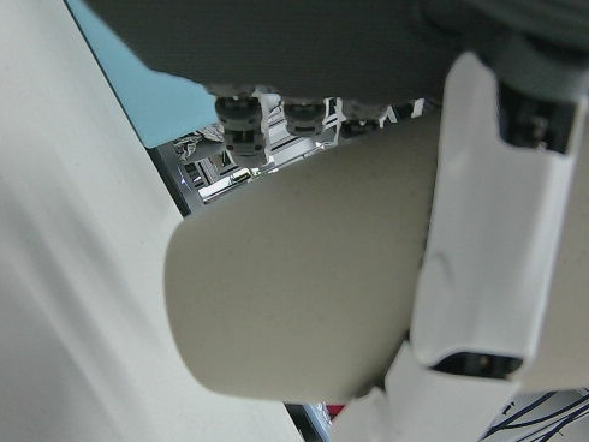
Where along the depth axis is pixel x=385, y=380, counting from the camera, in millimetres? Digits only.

109

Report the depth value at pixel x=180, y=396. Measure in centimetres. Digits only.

29

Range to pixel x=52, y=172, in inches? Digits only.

11

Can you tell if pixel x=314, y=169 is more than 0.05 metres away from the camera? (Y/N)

Y

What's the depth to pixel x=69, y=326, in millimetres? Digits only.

211

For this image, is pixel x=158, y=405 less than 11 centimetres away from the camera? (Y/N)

N

